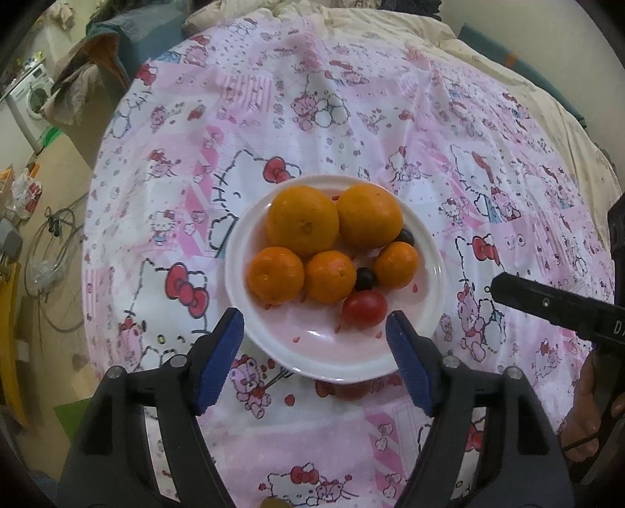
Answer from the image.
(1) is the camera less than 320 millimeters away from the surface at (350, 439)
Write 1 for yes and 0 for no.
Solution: 1
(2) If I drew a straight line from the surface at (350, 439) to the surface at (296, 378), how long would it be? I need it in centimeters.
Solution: 7.2 centimeters
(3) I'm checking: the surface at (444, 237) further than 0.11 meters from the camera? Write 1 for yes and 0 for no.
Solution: 1
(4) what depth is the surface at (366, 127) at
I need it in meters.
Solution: 0.310 meters
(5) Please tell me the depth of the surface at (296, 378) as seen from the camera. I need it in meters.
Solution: 0.174 meters
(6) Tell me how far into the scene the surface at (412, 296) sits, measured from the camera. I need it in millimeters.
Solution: 212 millimeters
